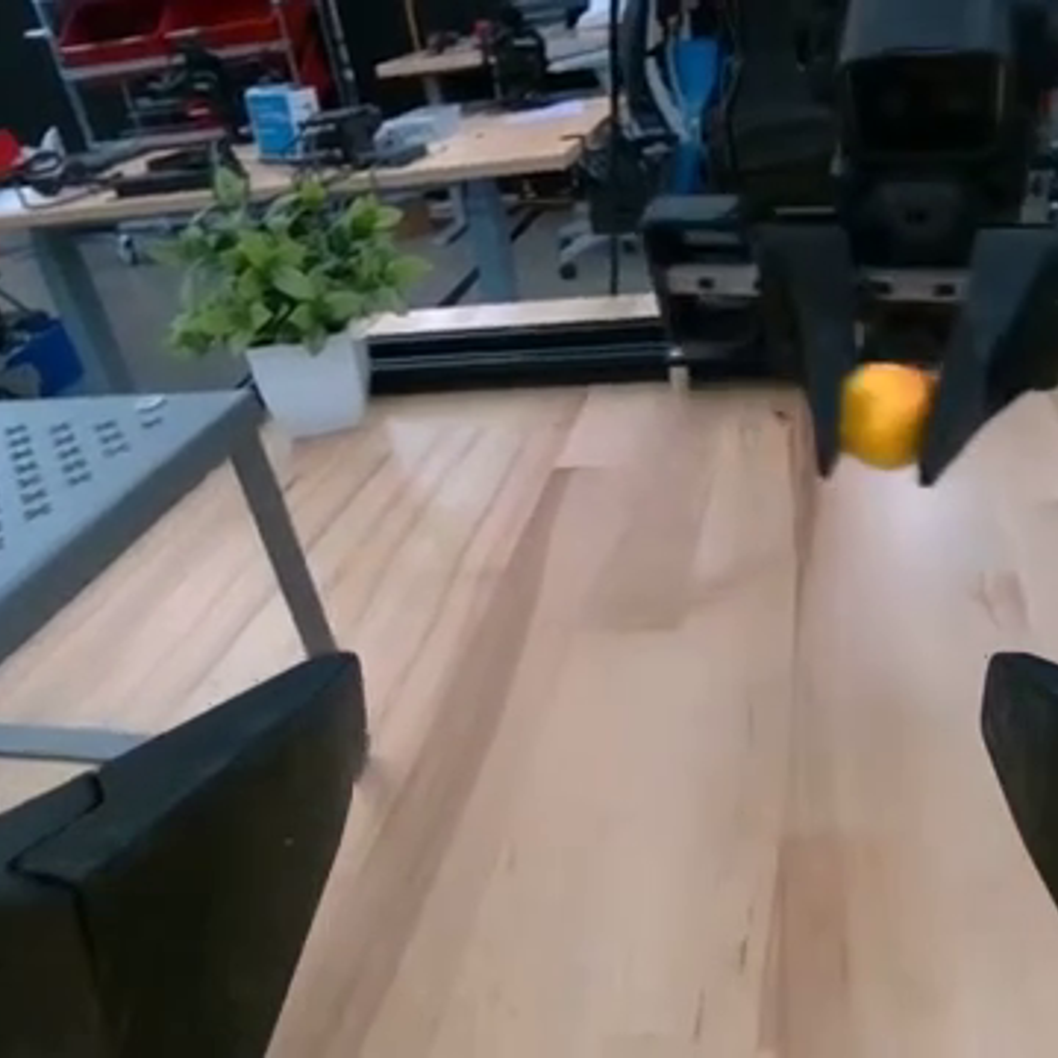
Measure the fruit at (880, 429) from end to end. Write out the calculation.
True size ≈ 3.0 cm
Edges: (873, 466), (893, 365)
Size in the image = √((893 − 873)² + (466 − 365)²) = 103 px
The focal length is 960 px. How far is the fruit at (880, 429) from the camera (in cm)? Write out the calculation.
Depth = focal length × true size / size in the image = 960 × 3.0 / 103 = 28.0 cm
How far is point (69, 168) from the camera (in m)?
2.320
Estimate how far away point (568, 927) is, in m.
0.292
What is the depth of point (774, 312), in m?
0.316
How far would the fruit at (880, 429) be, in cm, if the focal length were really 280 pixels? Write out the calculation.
Depth = focal length × true size / size in the image = 280 × 3.0 / 103 = 8.2 cm
